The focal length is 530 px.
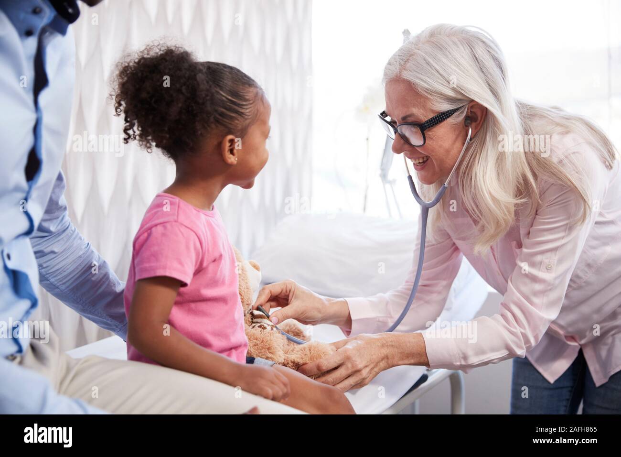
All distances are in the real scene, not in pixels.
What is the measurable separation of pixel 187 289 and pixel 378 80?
198 cm

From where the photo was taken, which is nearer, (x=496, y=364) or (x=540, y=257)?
(x=540, y=257)

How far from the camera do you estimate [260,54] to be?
2.45 metres

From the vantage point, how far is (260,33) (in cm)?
245

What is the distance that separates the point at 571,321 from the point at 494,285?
233 mm

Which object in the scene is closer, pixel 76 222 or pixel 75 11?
pixel 75 11

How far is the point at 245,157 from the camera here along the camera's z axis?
3.43 ft

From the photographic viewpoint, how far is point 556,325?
146 centimetres

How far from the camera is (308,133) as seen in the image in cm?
278

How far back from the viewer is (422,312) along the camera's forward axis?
5.28 feet

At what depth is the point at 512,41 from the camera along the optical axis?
243 centimetres

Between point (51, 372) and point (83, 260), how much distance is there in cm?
40

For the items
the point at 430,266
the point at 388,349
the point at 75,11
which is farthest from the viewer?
the point at 430,266

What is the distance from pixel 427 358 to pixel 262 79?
1.62m

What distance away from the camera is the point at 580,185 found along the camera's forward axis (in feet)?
4.05

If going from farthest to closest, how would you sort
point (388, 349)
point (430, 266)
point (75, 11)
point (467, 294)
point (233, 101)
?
1. point (467, 294)
2. point (430, 266)
3. point (388, 349)
4. point (233, 101)
5. point (75, 11)

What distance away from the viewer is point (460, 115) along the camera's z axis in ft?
4.22

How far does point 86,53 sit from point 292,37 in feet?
3.93

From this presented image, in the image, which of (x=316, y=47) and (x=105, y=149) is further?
(x=316, y=47)

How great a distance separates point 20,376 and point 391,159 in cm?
201

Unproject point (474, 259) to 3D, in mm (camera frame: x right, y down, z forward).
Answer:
(482, 91, 1563)

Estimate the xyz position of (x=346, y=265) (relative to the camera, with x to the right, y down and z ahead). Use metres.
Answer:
(0.15, 0.15, 2.21)
